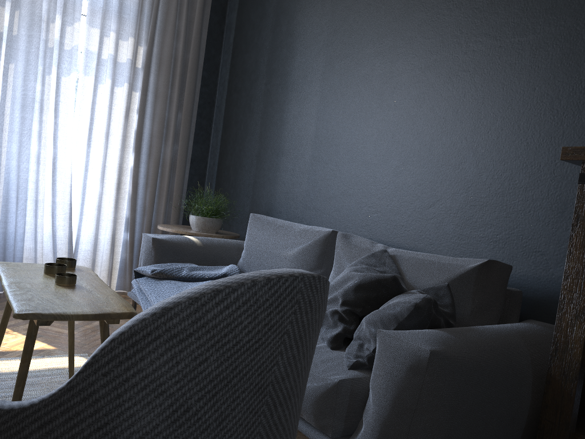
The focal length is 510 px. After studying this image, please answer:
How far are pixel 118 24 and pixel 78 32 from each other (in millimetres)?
296

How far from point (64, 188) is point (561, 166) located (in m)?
3.22

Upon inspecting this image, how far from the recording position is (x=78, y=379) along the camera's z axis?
2.15ft

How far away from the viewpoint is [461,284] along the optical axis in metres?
1.86

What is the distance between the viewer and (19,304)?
1.33m

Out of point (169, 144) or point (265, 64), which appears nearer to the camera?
point (265, 64)

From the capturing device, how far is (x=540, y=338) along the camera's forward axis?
1.65 m

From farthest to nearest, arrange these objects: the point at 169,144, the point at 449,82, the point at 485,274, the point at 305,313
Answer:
the point at 169,144 → the point at 449,82 → the point at 485,274 → the point at 305,313

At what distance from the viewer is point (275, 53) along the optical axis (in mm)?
3744

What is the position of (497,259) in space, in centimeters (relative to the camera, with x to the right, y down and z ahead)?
(86, 13, 211)

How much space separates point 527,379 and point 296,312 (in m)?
1.09

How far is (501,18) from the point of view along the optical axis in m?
2.19

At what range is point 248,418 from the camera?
29.3 inches

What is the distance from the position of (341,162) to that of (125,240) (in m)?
2.00

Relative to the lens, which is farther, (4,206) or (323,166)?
(4,206)

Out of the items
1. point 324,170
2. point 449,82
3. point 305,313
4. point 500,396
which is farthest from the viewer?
point 324,170

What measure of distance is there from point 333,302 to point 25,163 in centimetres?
272

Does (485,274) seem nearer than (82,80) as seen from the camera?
Yes

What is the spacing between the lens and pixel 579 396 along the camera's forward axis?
4.68 ft

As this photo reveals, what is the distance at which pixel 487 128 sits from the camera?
2.20 metres

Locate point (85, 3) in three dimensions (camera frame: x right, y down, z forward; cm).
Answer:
(-164, -178, 402)

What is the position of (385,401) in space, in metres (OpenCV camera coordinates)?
(0.25, 0.46, 1.34)

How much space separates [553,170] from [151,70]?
3091 millimetres
